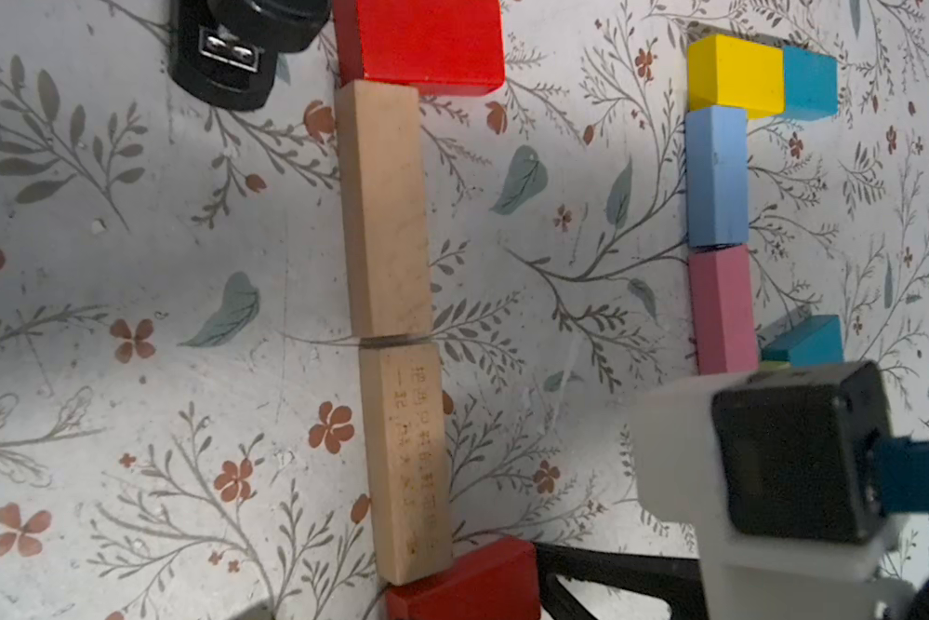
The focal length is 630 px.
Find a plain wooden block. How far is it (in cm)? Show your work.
Location: (398, 373)
Edges: (398, 346), (416, 579)
Apparent span = sqrt((416 - 398)**2 + (579 - 346)**2) = 234 px
Real span ~ 7.4 cm
Distance = focal length * real span / apparent span = 630 * 7.4 / 234 = 19.9 cm
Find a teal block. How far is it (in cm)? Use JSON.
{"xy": [807, 345], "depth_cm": 34.4}
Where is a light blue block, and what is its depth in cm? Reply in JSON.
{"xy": [714, 125], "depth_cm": 29.0}
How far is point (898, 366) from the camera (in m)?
0.44
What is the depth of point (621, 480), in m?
0.29
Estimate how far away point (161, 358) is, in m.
0.18
